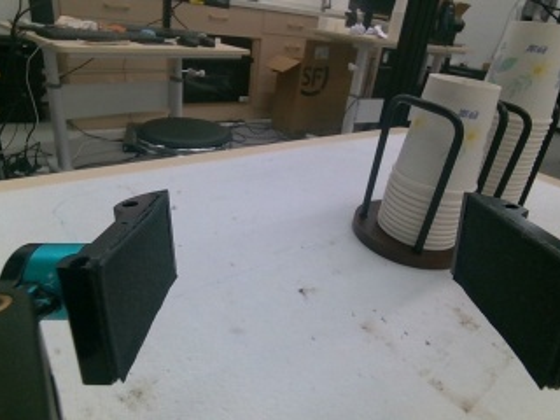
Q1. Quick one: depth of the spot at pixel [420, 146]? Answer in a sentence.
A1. The spot at pixel [420, 146] is at a depth of 29.6 cm.

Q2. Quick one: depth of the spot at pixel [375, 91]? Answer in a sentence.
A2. The spot at pixel [375, 91] is at a depth of 255.9 cm.

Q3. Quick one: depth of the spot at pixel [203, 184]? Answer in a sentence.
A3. The spot at pixel [203, 184] is at a depth of 40.6 cm.

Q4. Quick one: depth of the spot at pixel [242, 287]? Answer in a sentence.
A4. The spot at pixel [242, 287] is at a depth of 26.7 cm.

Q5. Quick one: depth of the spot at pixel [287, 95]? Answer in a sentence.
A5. The spot at pixel [287, 95] is at a depth of 264.9 cm.

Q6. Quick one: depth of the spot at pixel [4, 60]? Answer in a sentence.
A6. The spot at pixel [4, 60] is at a depth of 195.5 cm.

